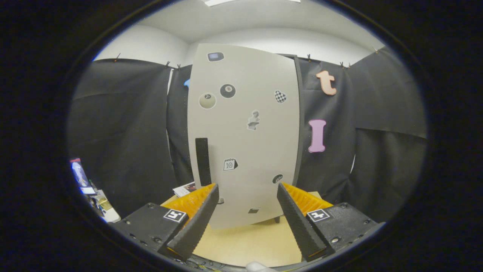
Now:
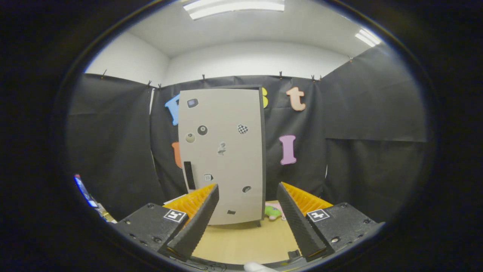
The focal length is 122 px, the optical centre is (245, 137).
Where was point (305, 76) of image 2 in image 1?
[334, 62]
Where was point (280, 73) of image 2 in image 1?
[308, 56]
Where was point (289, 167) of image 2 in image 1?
[316, 156]
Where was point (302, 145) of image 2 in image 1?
[331, 133]
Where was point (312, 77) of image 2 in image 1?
[341, 63]
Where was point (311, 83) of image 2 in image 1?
[340, 69]
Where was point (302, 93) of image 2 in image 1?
[332, 78]
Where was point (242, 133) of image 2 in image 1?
[280, 102]
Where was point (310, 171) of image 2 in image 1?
[337, 163]
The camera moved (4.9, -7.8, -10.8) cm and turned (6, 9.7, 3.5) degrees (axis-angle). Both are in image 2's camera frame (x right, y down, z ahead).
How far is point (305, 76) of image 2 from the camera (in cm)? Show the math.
In image 1: (334, 62)
Lens distortion: too large to triangulate
Depth by eye ≈ 108.3 cm
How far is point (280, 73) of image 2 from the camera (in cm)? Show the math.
In image 1: (308, 56)
Lens distortion: too large to triangulate
Depth by eye ≈ 108.4 cm
